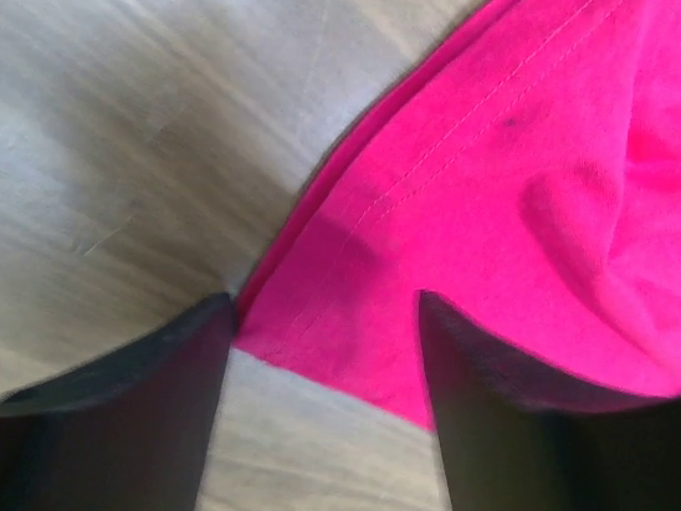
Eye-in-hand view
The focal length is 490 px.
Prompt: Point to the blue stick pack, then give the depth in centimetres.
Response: I can't answer that: there isn't a blue stick pack in the photo.

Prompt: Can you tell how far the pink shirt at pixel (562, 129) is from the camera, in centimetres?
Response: About 15.3 centimetres.

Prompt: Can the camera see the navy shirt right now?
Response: No.

